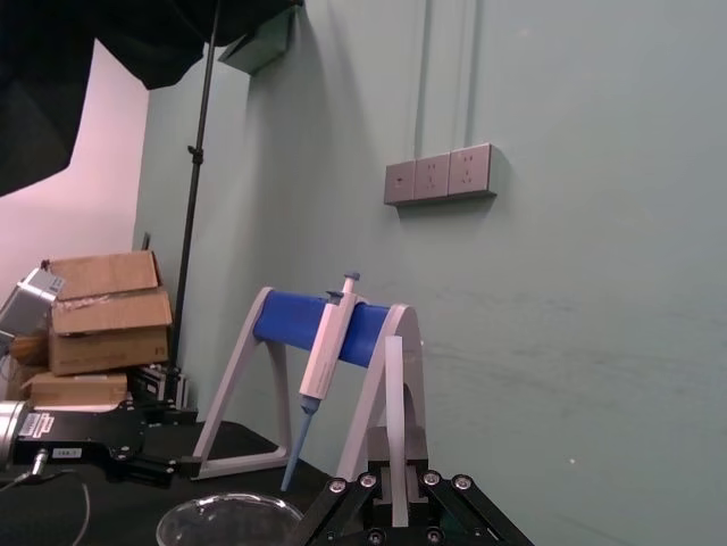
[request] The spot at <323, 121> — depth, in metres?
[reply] Around 1.234 m.
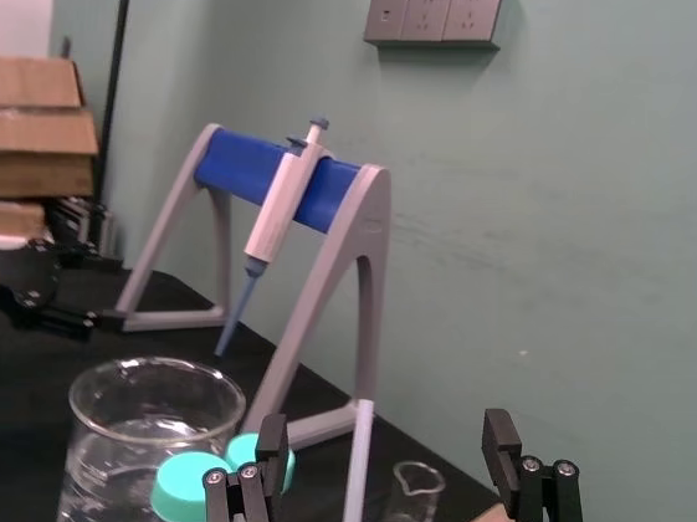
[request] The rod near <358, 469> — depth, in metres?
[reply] Around 0.206 m.
